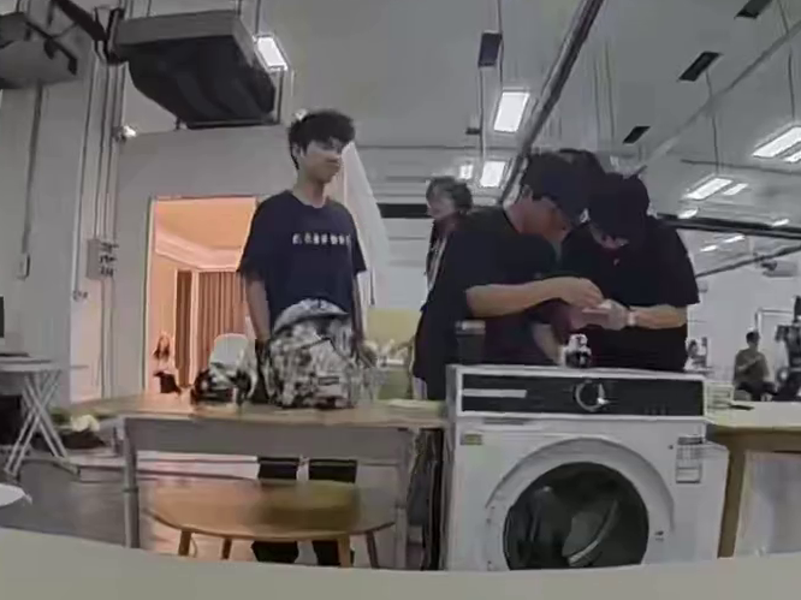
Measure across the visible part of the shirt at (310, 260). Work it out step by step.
True span ≈ 44.3 cm
Edge pixels: (245, 248), (362, 270)
Span in the image = sqrt((362 - 245)^2 + (270 - 248)^2) = 119 px
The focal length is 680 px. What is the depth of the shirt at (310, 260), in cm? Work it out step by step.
Distance = focal length * true span / span in the image = 680 * 44.3 / 119 = 253.1 cm
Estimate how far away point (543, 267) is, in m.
2.054
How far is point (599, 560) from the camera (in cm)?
153.0
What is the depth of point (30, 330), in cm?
585.8
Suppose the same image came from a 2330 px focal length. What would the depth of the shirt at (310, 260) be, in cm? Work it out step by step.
Distance = focal length * true span / span in the image = 2330 * 44.3 / 119 = 867.4 cm
